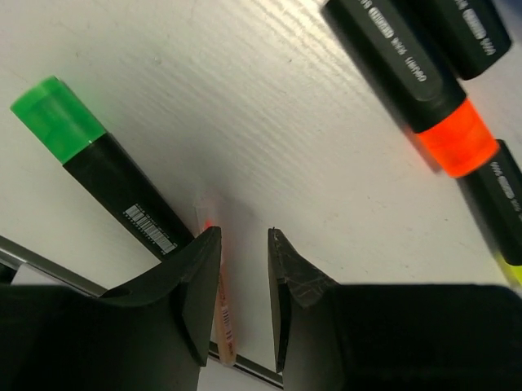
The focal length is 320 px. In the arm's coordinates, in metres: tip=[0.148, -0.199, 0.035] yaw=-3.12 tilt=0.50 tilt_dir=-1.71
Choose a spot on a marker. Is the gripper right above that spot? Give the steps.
Marker: at (50, 109)
Going straight down, the gripper lands at: (240, 208)
Error right in the picture ~ -0.084 m
Error up in the picture ~ 0.055 m
Picture right, in the arm's axes = (cos(yaw), sin(yaw)) = (cos(-3.12), sin(-3.12)) = (-1.000, -0.022)
Picture up, in the arm's axes = (-sin(yaw), cos(yaw)) = (0.022, -1.000)
Move = error right * picture right + error up * picture up = -0.084 * (-1.000, -0.022) + 0.055 * (0.022, -1.000) = (0.085, -0.053) m
Target = tip + move = (0.148, -0.199) + (0.085, -0.053) = (0.233, -0.252) m
Distance to move = sqrt(0.085**2 + (-0.053)**2) = 0.100 m
Lined up (within 0.02 m)? 0.100 >= 0.02, so no
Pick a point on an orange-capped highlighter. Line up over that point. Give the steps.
Orange-capped highlighter: at (400, 56)
Going straight down, the gripper lands at: (240, 208)
Error right in the picture ~ 0.069 m
Error up in the picture ~ 0.077 m
Picture right, in the arm's axes = (cos(yaw), sin(yaw)) = (cos(-3.12), sin(-3.12)) = (-1.000, -0.022)
Picture up, in the arm's axes = (-sin(yaw), cos(yaw)) = (0.022, -1.000)
Move = error right * picture right + error up * picture up = 0.069 * (-1.000, -0.022) + 0.077 * (0.022, -1.000) = (-0.067, -0.079) m
Target = tip + move = (0.148, -0.199) + (-0.067, -0.079) = (0.081, -0.278) m
Distance to move = sqrt((-0.067)**2 + (-0.079)**2) = 0.104 m
Lined up before moving (within 0.02 m)? 0.104 >= 0.02, so no
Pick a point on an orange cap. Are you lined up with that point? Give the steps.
Orange cap: at (461, 142)
Going straight down, the gripper lands at: (240, 208)
Error right in the picture ~ 0.105 m
Error up in the picture ~ 0.039 m
Picture right, in the arm's axes = (cos(yaw), sin(yaw)) = (cos(-3.12), sin(-3.12)) = (-1.000, -0.022)
Picture up, in the arm's axes = (-sin(yaw), cos(yaw)) = (0.022, -1.000)
Move = error right * picture right + error up * picture up = 0.105 * (-1.000, -0.022) + 0.039 * (0.022, -1.000) = (-0.104, -0.041) m
Target = tip + move = (0.148, -0.199) + (-0.104, -0.041) = (0.044, -0.240) m
Distance to move = sqrt((-0.104)**2 + (-0.041)**2) = 0.112 m
Lined up (within 0.02 m)? 0.112 >= 0.02, so no
